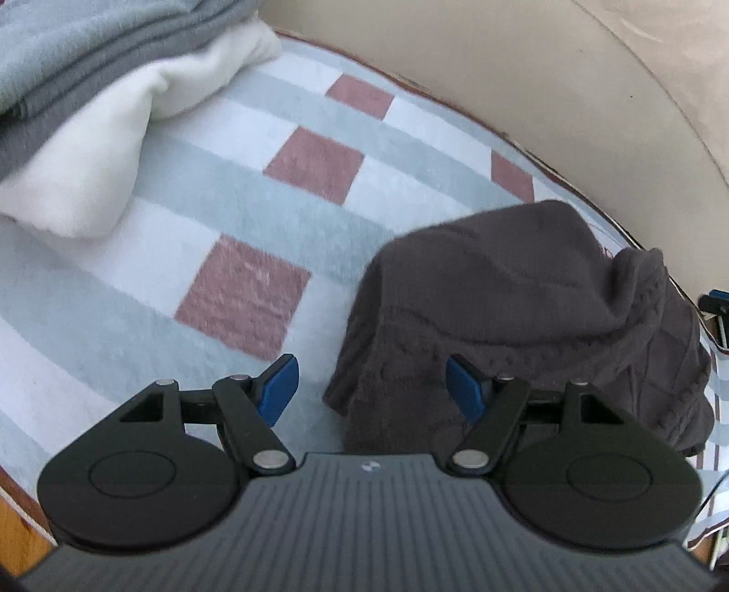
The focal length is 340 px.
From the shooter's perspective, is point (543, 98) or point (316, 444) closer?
point (316, 444)

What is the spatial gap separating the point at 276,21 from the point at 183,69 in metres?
0.250

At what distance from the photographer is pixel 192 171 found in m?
0.211

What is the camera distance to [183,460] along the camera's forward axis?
5.7 centimetres

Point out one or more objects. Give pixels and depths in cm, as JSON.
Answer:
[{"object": "dark brown knitted sweater", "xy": [524, 310], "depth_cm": 18.2}, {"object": "checked blanket", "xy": [283, 214], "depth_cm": 22.7}, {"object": "beige padded wall", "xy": [524, 68], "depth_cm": 31.8}]

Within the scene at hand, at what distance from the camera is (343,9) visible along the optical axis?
0.300 meters

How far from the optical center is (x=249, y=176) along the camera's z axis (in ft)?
0.750

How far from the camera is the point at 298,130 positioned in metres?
0.266

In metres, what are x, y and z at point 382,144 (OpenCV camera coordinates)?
(0.009, -0.144, 0.296)

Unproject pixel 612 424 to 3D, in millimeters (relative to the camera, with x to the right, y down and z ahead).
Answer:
(61, 32, 66)

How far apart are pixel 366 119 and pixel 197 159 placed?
0.170 meters

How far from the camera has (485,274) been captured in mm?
182

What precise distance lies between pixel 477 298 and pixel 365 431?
0.091m

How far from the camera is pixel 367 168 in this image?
27.5 cm

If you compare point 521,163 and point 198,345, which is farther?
point 521,163

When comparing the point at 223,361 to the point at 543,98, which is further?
the point at 543,98

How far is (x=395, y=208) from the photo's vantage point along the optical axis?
10.55 inches

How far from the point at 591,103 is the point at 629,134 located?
0.077 meters
